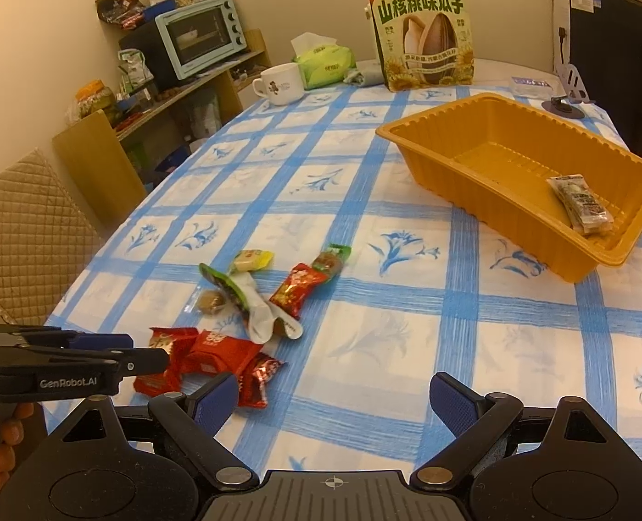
<question>I'd like the distance from the camera to the spot at (227, 75). (in cm) Roughly is fine.</question>
<answer>Maybe 119cm.</answer>
<question>Depth estimate for the spot at (98, 306), please. (in cm) Roughly is fine.</question>
<answer>36cm.</answer>
<question>Please tell me the depth of the spot at (346, 61) as seen from the camera. (in cm) Roughly is fine.</question>
<answer>Estimated at 73cm.</answer>
<question>Not the pixel distance, the real one: how far is the spot at (525, 188) from the spot at (346, 61)? (in cm) Roughly is fine.</question>
<answer>Close to 58cm.</answer>
<question>i need the depth for the spot at (525, 188)
(in cm) Roughly is fine.</question>
<answer>Maybe 33cm.</answer>
